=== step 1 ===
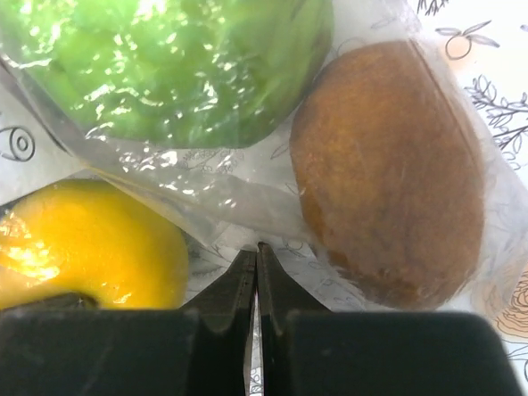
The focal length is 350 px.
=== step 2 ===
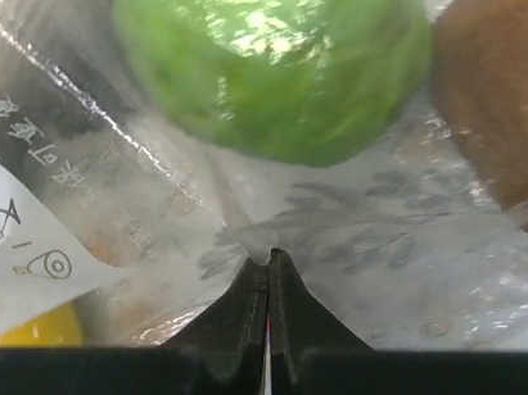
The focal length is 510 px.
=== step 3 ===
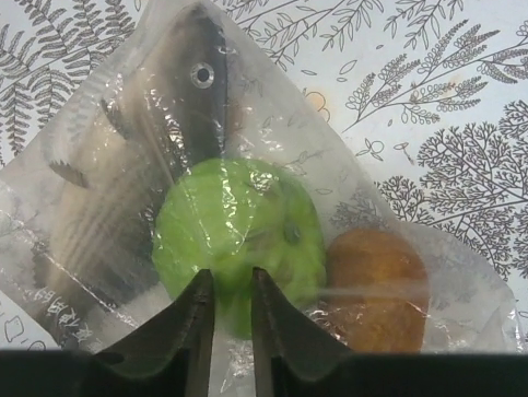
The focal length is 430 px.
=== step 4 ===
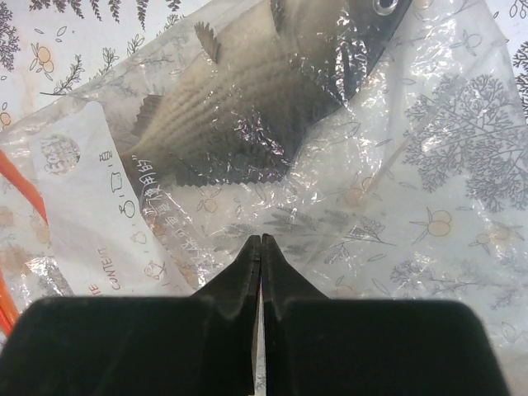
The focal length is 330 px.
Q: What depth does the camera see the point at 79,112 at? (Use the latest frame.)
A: 8.2 inches
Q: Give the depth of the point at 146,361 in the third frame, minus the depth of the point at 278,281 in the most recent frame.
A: -0.8 inches
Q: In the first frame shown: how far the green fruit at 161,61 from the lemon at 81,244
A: 2.6 inches
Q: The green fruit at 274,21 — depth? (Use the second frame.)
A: 4.0 inches
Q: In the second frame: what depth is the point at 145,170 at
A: 7.6 inches
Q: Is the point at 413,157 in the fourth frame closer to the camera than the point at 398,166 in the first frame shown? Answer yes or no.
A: no
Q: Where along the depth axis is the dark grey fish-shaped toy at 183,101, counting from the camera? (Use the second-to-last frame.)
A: 8.1 inches
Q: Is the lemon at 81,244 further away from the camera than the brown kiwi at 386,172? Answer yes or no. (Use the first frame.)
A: yes
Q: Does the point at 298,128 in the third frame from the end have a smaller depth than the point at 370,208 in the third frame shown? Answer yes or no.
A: yes
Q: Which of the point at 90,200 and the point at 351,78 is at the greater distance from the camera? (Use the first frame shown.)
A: the point at 90,200
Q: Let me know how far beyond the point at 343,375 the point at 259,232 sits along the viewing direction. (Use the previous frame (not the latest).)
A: 5.0 inches
